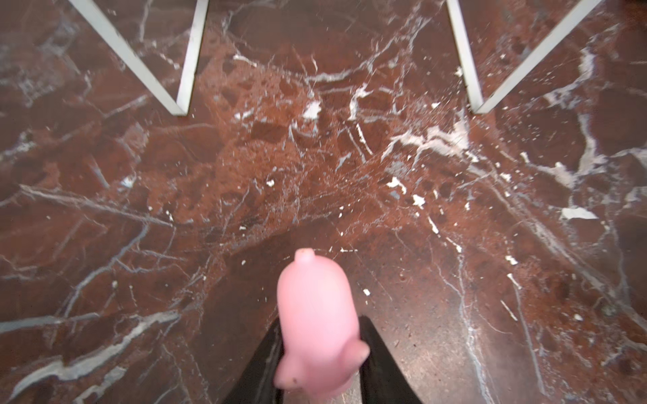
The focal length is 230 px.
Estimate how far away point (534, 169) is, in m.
0.201
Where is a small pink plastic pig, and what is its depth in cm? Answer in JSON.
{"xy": [327, 352], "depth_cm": 7.3}
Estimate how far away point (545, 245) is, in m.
0.183
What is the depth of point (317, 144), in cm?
20.8
